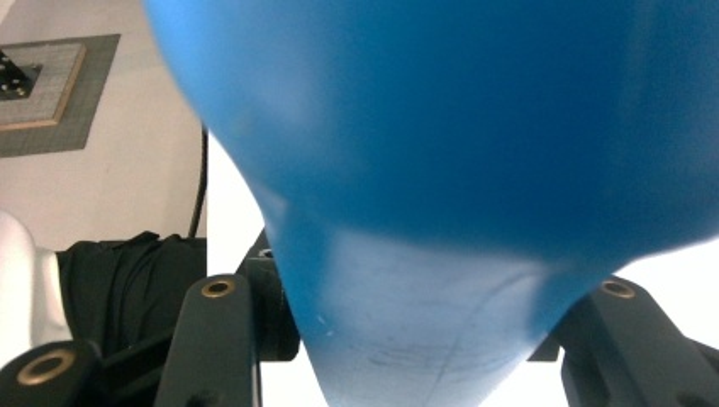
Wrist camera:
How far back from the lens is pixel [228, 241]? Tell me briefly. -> The camera is separated from pixel [228, 241] by 27.9 centimeters.
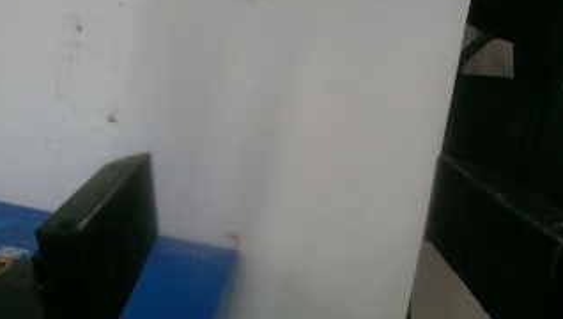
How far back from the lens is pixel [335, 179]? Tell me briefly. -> The camera is separated from pixel [335, 179] by 30.0 centimeters.
